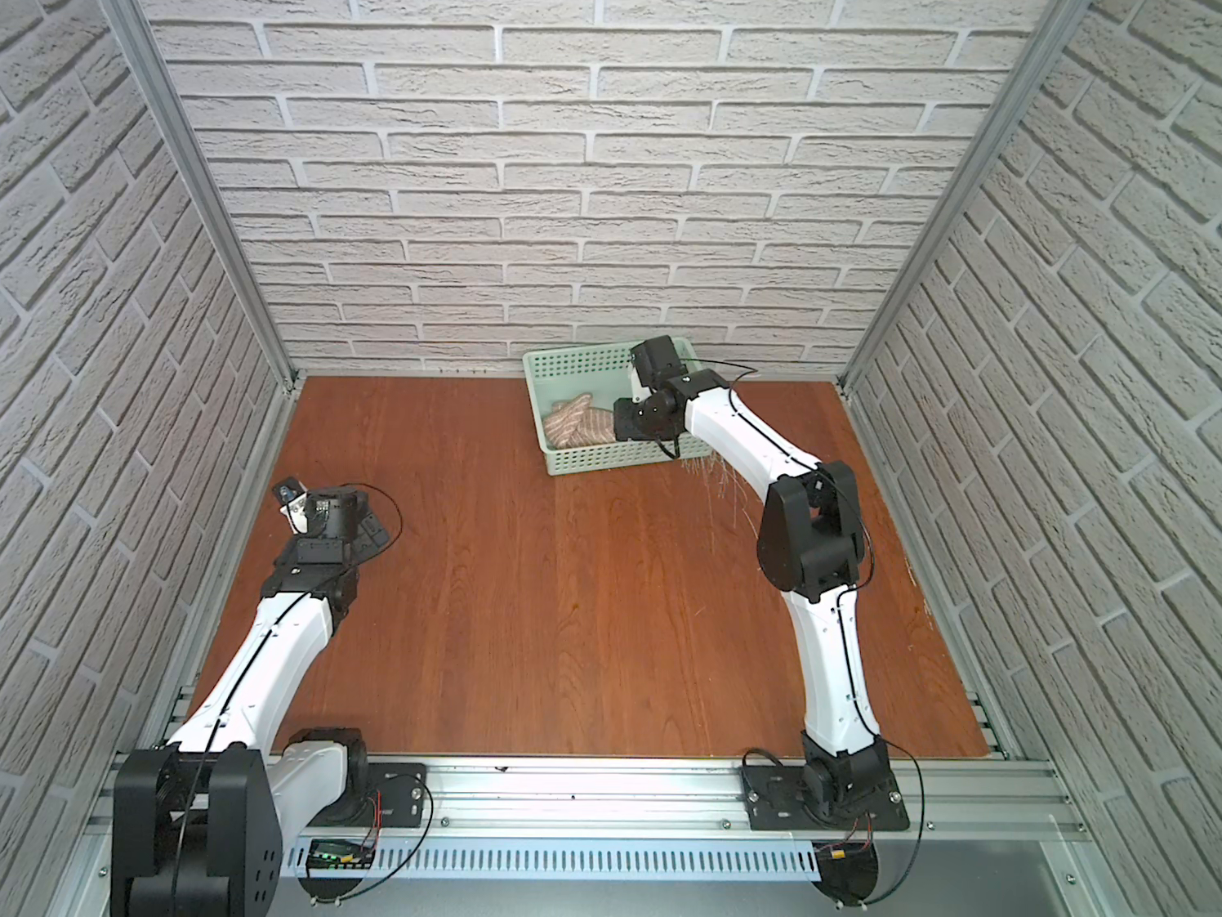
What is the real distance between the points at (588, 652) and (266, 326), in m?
0.848
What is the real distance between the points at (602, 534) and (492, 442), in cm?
27.9
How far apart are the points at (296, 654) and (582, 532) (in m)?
0.559
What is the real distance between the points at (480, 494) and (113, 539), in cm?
53.4
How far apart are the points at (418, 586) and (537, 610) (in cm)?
19.4
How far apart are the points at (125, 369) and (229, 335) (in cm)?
28.9
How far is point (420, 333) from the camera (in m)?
1.192
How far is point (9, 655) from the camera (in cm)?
61.6
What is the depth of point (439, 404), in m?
1.190
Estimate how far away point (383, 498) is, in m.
0.746
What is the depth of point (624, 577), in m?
0.954
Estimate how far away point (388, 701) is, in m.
0.834
